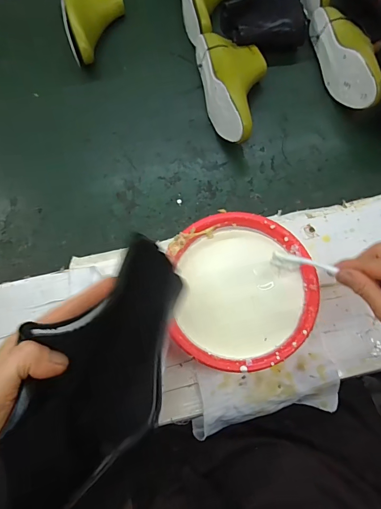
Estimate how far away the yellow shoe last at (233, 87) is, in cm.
59.2
